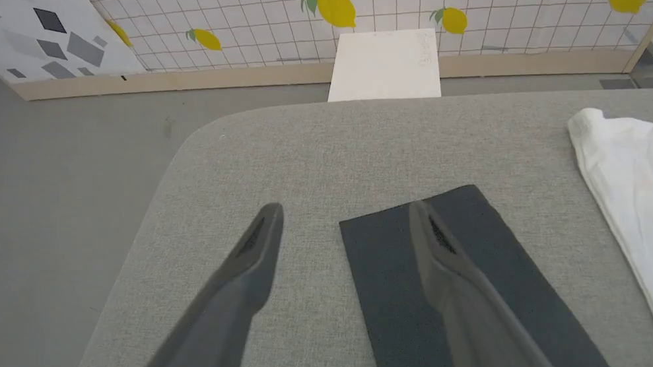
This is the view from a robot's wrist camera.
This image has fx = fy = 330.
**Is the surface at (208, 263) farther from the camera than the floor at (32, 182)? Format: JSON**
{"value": false}

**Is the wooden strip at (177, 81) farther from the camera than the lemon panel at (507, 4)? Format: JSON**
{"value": true}

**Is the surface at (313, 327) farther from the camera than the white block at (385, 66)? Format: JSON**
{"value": false}

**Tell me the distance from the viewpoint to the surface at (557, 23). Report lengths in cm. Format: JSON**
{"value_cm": 69}

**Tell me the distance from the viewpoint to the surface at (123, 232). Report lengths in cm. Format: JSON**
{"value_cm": 78}

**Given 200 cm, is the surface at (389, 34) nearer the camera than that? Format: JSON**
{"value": true}

